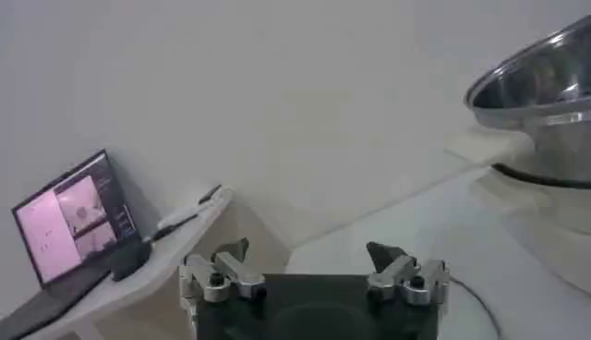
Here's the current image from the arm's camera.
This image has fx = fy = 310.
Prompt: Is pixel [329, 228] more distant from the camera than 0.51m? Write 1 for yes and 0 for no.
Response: 1

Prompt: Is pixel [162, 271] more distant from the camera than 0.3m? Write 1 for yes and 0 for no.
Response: 1

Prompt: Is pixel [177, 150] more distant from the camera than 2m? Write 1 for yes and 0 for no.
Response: 0

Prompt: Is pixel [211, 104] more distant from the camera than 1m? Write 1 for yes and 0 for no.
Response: 0

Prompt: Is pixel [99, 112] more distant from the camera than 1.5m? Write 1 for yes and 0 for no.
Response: 0

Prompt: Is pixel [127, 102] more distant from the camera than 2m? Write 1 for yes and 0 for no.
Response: 0

